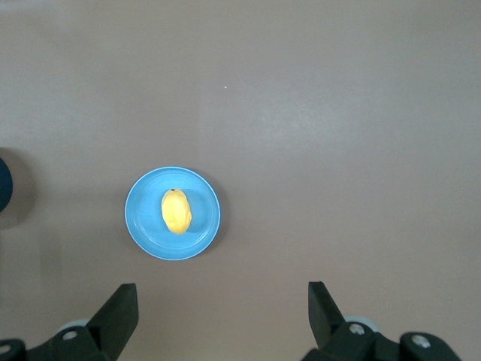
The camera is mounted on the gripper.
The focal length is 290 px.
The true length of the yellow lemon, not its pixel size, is 91 mm.
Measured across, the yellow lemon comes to 52 mm.
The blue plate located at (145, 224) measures 196 mm across.
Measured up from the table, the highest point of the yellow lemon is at 62 mm.
